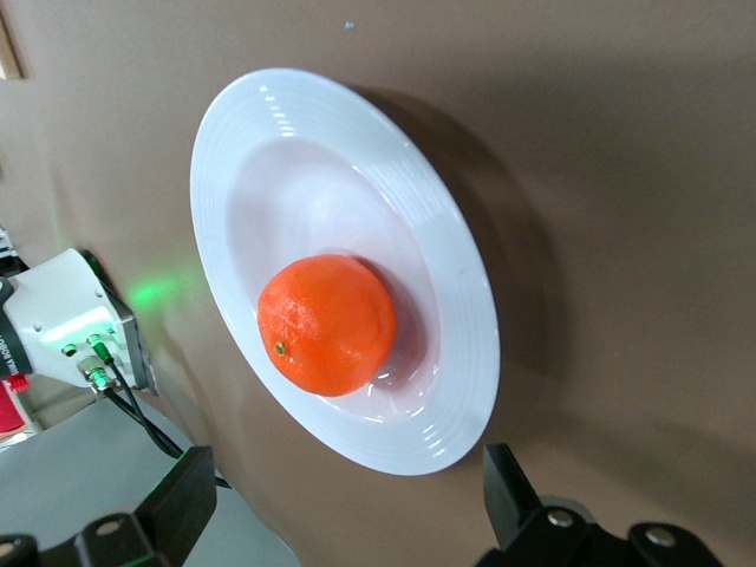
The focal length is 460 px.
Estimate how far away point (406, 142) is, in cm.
16.1
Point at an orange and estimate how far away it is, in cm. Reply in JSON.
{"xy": [327, 323], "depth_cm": 21.7}
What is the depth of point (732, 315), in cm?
14.6
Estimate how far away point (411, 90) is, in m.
0.19
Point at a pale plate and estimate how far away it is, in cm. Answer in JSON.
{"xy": [462, 306], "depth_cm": 18.0}
